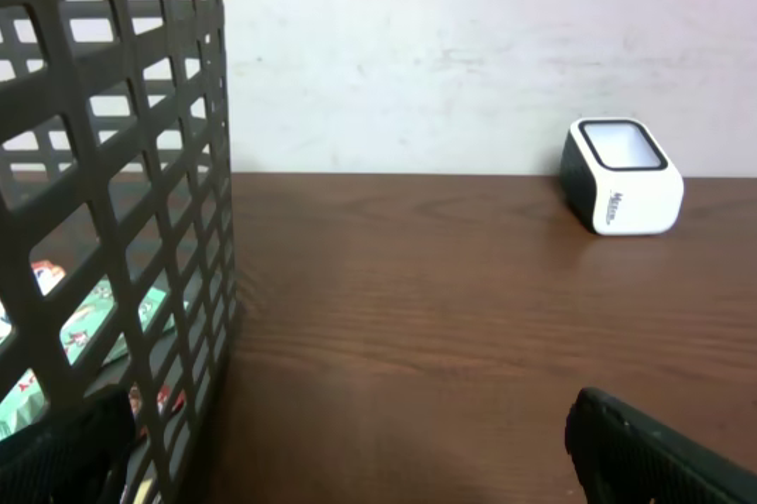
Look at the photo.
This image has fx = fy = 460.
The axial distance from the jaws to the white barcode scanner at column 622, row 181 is 35.7 centimeters.
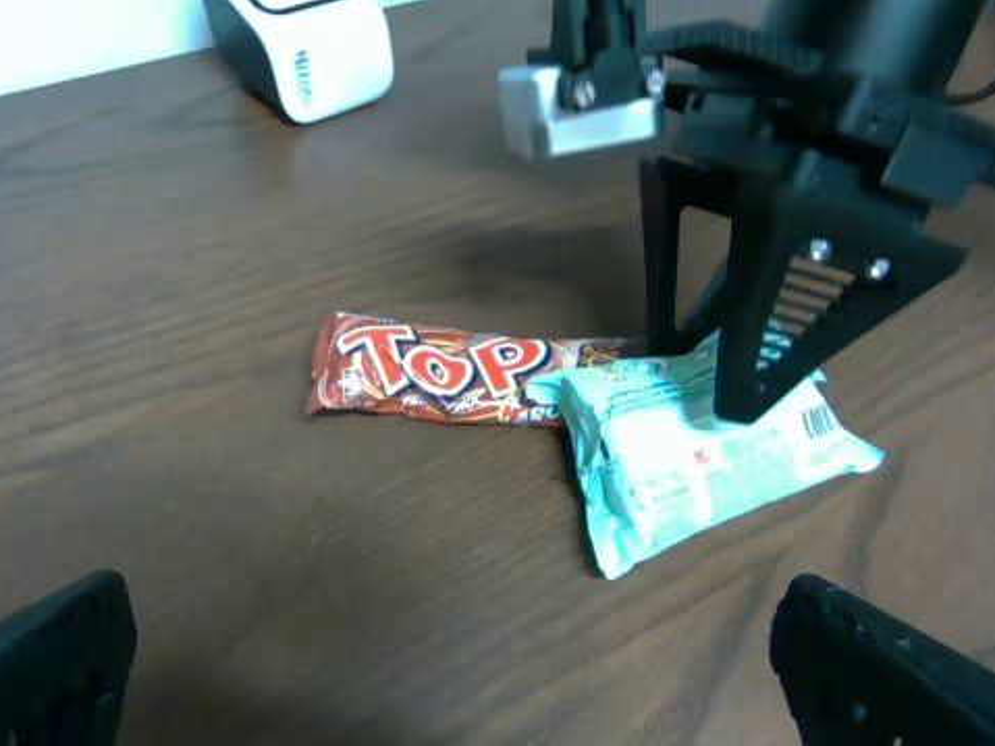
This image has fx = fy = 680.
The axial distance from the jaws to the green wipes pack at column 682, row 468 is 13.0 centimeters.
